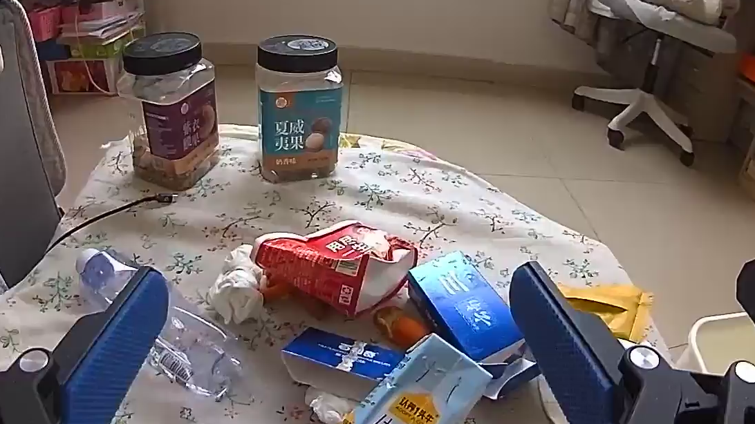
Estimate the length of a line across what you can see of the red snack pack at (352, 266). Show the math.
Physical size ~ 10.5 cm
Edges: (283, 232), (398, 289)
Size in the image = sqrt((398 - 283)**2 + (289 - 232)**2) = 128 px
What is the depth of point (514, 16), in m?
1.572
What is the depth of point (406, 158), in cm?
56.4
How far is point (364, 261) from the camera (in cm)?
29.5
